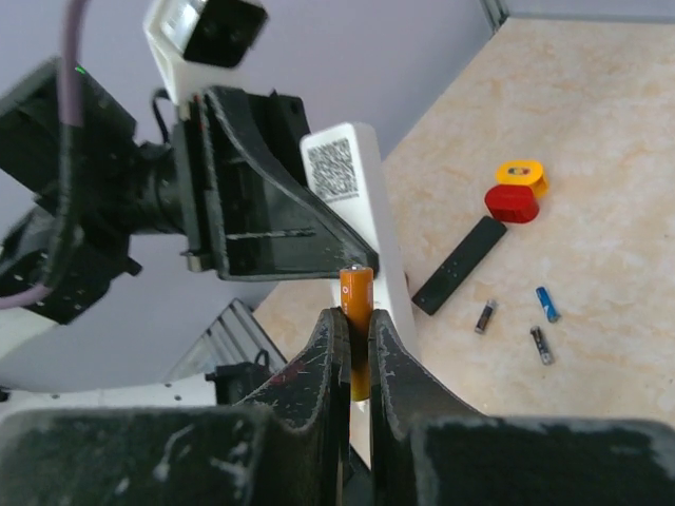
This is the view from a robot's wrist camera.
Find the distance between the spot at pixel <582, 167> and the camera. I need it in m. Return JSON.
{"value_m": 0.555}

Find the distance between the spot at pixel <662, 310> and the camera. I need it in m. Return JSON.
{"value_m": 0.417}

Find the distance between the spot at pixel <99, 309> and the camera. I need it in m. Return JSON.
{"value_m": 0.714}

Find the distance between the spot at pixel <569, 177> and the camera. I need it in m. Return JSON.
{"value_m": 0.557}

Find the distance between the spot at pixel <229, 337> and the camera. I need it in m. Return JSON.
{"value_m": 0.782}

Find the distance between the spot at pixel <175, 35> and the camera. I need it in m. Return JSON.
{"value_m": 0.238}

